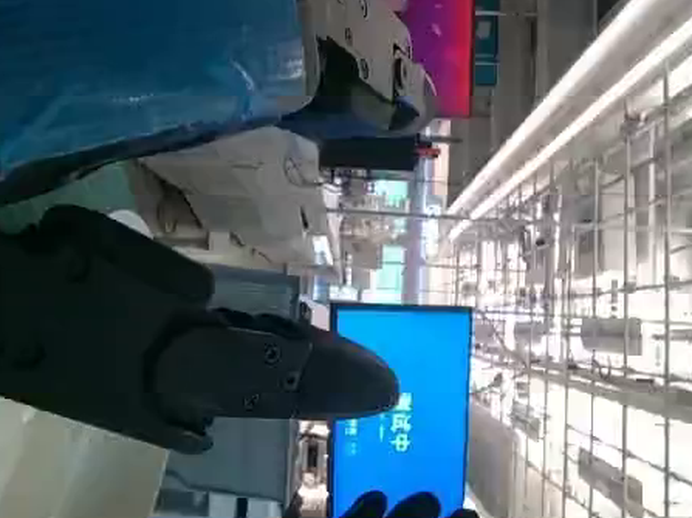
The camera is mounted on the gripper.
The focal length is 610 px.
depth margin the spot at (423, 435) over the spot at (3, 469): 110.2 cm
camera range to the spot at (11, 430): 33.2 cm
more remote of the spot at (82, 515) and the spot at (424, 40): the spot at (424, 40)
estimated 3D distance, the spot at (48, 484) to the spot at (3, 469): 6.3 cm
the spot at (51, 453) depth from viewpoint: 38.3 cm
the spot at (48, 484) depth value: 38.1 cm
